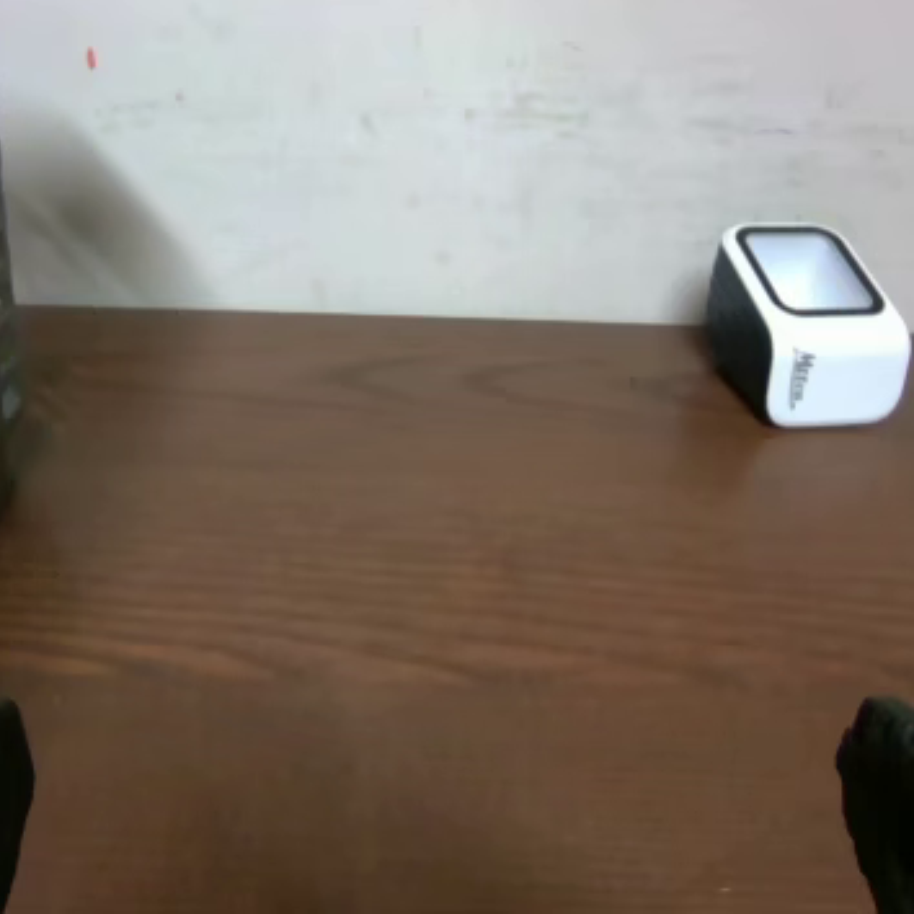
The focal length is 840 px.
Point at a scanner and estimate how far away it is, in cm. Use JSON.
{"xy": [809, 331], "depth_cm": 46.2}
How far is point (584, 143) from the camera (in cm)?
54.6
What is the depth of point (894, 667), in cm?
33.5
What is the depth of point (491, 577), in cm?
37.4
